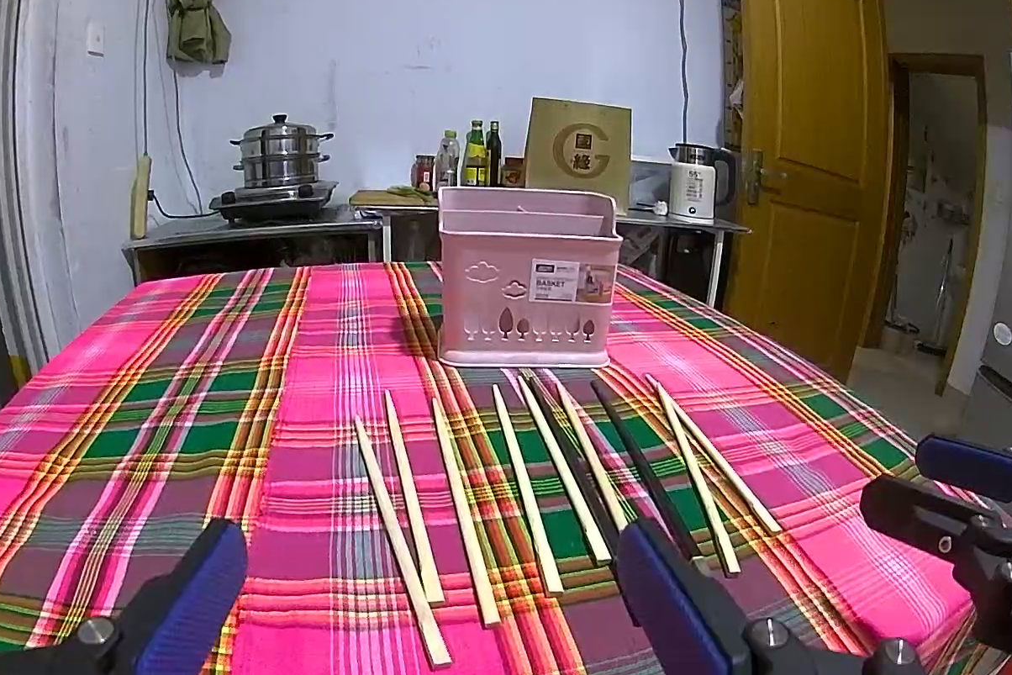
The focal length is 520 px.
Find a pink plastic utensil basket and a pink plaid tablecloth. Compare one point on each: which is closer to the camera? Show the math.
Pink plastic utensil basket: at (524, 278), depth ≈ 38.9 cm
Pink plaid tablecloth: at (102, 441), depth ≈ 30.4 cm
Depths: 30.4 < 38.9
Closer: pink plaid tablecloth
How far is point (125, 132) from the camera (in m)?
1.12
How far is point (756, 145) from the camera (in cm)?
127.1
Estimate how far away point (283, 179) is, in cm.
134.8
